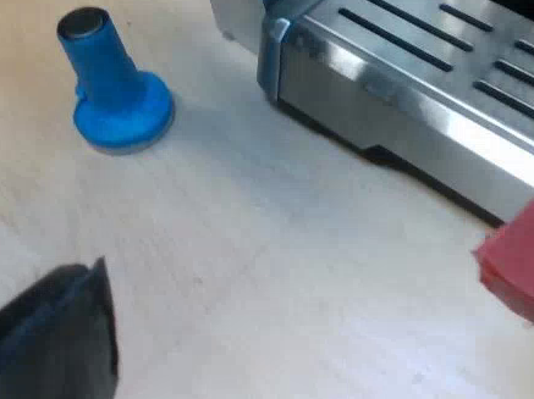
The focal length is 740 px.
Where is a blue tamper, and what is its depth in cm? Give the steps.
Location: (124, 111)
Edge pixels: (57, 28), (150, 143)
Apparent size = sqrt((150 - 57)^2 + (143 - 28)^2) = 148 px
True size ≈ 7.3 cm
Distance from the camera = focal length * true size / apparent size = 740 * 7.3 / 148 = 36.5 cm
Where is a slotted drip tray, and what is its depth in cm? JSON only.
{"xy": [490, 20], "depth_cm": 34.7}
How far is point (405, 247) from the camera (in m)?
0.339
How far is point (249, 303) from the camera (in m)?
0.328
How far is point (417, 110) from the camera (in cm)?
32.1
